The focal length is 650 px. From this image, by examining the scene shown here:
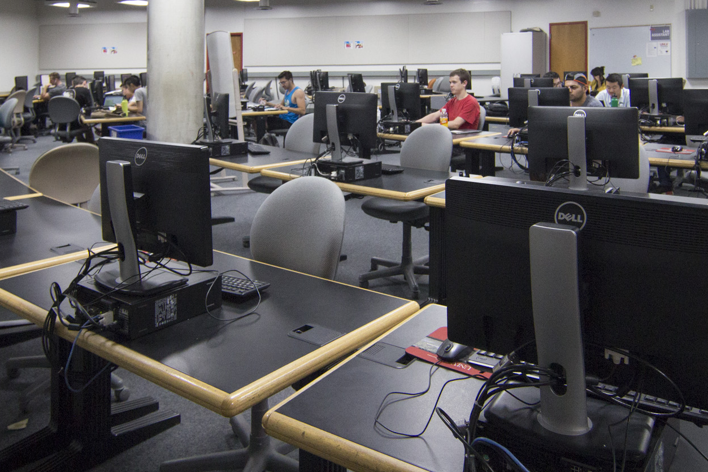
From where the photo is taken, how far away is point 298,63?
46.8ft

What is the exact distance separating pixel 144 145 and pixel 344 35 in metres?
12.8

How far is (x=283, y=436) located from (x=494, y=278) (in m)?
0.49

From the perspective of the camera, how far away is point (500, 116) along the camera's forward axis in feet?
27.3

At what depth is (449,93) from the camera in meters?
11.8

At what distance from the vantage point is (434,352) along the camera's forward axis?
1.52 m

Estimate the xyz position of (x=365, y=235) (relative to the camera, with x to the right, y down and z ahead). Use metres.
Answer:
(0.10, -0.01, 5.26)

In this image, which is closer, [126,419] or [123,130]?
[126,419]

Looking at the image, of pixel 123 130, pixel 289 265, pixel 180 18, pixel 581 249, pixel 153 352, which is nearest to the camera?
pixel 581 249

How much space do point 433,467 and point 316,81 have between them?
9372 mm

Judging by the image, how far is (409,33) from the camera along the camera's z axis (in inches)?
527

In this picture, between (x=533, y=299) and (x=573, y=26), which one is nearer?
(x=533, y=299)

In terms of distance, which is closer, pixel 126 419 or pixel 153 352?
pixel 153 352

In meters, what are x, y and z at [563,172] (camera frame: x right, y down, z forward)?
(0.98, -0.30, 3.00)

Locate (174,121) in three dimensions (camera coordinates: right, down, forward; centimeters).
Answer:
(-178, -114, 635)

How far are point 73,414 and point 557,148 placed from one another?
2.29m

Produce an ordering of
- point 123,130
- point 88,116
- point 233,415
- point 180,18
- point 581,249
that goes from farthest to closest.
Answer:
1. point 88,116
2. point 123,130
3. point 180,18
4. point 233,415
5. point 581,249

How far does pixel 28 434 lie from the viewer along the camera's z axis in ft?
8.01

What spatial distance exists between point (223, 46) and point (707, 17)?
331 inches

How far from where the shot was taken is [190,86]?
631cm

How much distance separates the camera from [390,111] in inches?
323

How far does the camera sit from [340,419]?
1251mm

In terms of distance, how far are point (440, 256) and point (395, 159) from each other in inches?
146
